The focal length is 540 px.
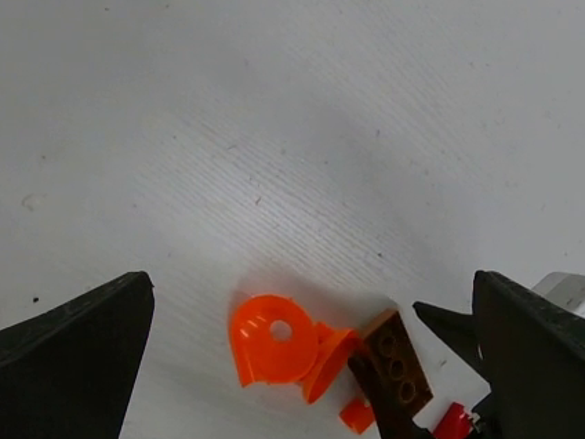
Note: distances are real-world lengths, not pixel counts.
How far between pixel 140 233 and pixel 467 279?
214mm

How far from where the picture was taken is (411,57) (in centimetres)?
33.6

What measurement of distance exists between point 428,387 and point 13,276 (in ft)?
0.768

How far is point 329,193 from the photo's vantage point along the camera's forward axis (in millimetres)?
309

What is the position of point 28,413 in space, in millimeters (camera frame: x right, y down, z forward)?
(-45, 33, 94)

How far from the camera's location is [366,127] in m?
0.320

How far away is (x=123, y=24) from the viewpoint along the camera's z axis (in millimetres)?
261

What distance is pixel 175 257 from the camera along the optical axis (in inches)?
10.68

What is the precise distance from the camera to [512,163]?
375 mm

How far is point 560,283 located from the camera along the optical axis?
0.540 ft

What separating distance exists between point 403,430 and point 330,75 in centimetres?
19.3

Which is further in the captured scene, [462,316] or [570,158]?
[570,158]

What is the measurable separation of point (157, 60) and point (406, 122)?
15.2 cm

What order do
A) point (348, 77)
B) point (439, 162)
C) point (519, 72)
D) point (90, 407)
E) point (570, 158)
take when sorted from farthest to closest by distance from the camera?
point (570, 158) → point (519, 72) → point (439, 162) → point (348, 77) → point (90, 407)

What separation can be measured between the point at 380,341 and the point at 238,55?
17.6cm

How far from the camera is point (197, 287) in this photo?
0.906 feet

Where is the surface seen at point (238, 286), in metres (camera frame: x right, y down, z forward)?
(-0.028, 0.035, 0.285)

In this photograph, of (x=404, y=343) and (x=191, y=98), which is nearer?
(x=191, y=98)

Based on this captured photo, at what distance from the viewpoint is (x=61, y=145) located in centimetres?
24.9

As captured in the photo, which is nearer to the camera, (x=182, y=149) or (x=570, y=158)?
(x=182, y=149)

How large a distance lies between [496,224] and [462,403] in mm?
124

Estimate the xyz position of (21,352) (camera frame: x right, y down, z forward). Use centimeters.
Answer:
(-4.5, 2.2, 9.3)

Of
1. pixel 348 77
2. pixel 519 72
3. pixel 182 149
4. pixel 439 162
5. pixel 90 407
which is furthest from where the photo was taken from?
pixel 519 72
